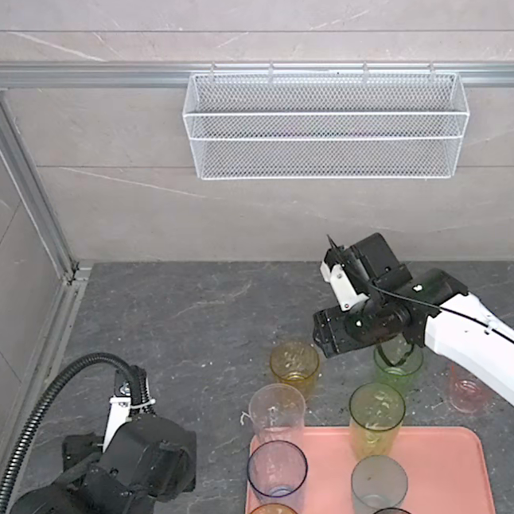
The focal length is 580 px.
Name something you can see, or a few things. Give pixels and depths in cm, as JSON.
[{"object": "white wire mesh basket", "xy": [241, 134], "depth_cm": 90.4}]
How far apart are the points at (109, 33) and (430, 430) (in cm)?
82.1
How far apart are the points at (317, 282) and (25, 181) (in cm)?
58.4
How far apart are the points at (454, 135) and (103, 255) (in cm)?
78.1
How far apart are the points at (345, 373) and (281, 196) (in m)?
0.37
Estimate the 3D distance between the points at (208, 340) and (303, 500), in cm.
37.0
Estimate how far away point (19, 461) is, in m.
0.45
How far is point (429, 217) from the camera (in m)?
1.18
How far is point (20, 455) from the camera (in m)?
0.45
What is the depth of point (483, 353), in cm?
59.1
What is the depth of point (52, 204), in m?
1.16
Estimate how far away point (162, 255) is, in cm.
126.1
